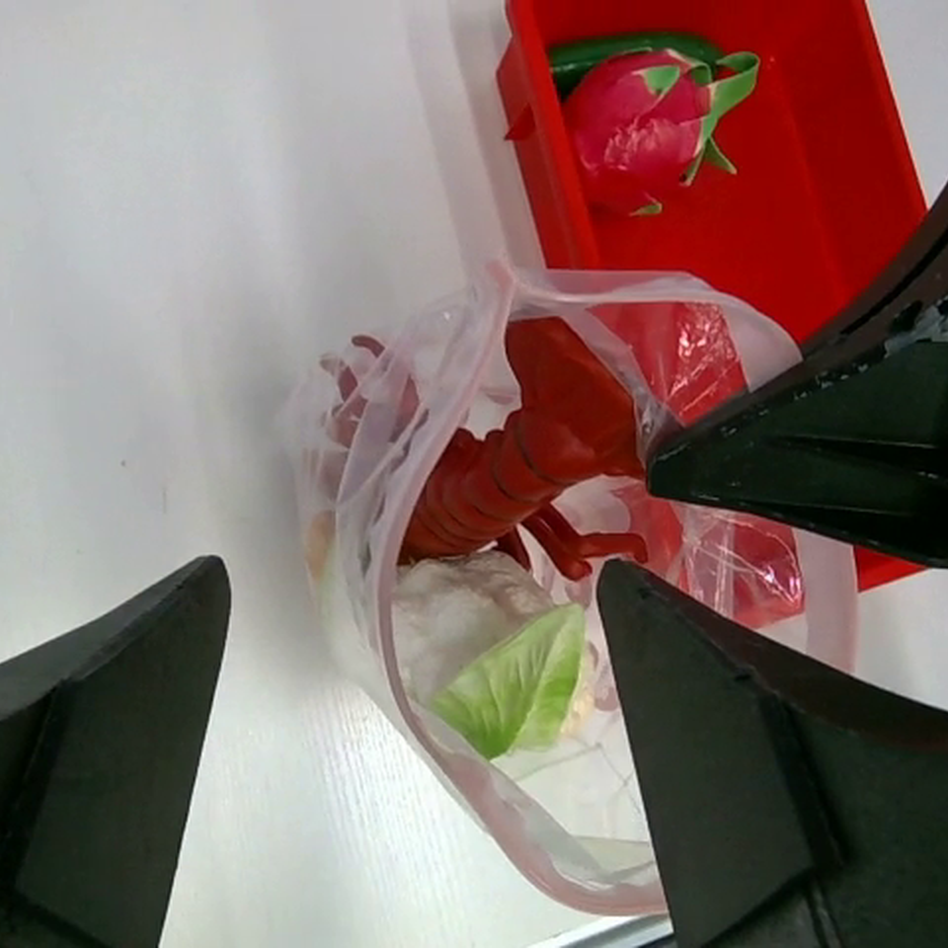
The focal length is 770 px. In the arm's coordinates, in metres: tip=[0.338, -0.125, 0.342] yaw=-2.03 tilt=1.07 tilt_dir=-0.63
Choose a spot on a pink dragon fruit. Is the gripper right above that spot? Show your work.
Pink dragon fruit: pixel (644, 113)
Spot straight below the gripper: (264, 604)
Gap right in the picture: about 0.210 m
Gap up in the picture: about 0.304 m
Picture right, in the arm's axes = (cos(yaw), sin(yaw)) = (cos(-2.03), sin(-2.03)) = (-0.443, -0.896)
Picture up, in the arm's axes = (-sin(yaw), cos(yaw)) = (0.896, -0.443)
Move = gap right * picture right + gap up * picture up = 0.210 * (-0.443, -0.896) + 0.304 * (0.896, -0.443) = (0.179, -0.323) m
New position = tip + move = (0.338, -0.125) + (0.179, -0.323) = (0.517, -0.448) m
Length of the move = sqrt(0.179^2 + (-0.323)^2) = 0.369 m
Lined up (within 0.02 m)? 0.369 >= 0.02, so no
